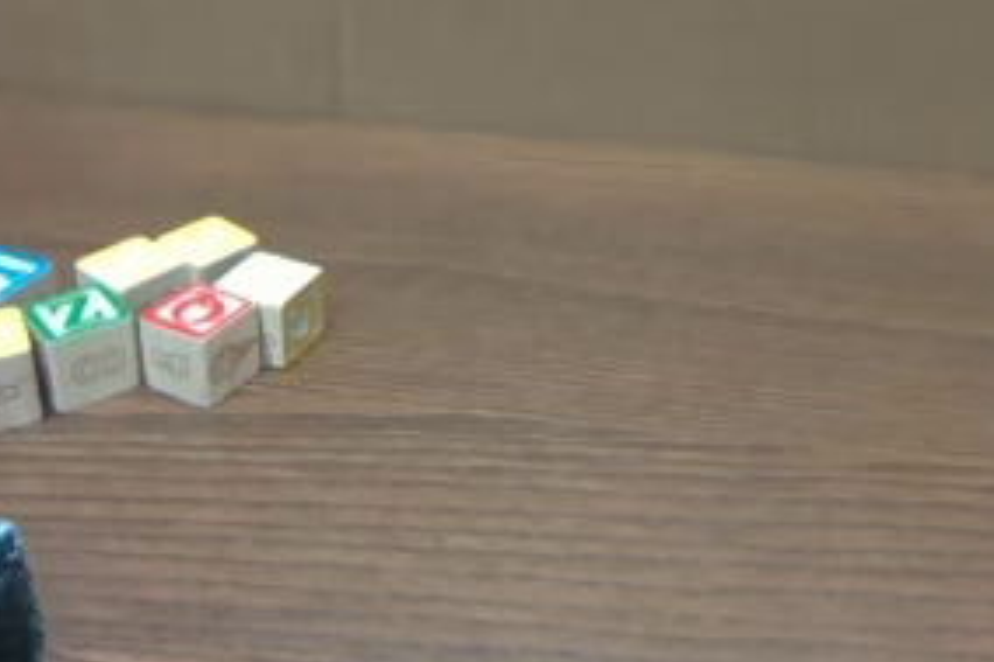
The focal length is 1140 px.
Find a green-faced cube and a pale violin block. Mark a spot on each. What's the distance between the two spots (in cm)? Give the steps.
Green-faced cube: pixel (78, 320), depth ≈ 39.6 cm
Pale violin block: pixel (194, 327), depth ≈ 39.7 cm
Offset across the image ≈ 4.1 cm
Depth offset = 39.7 - 39.6 = 0.1 cm
Total distance = √(offset across the image² + depth offset²) = √(4.1² + 0.1²) = 4.1 cm
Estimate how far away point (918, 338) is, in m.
0.472
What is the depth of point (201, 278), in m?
0.433
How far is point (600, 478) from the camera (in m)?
0.383
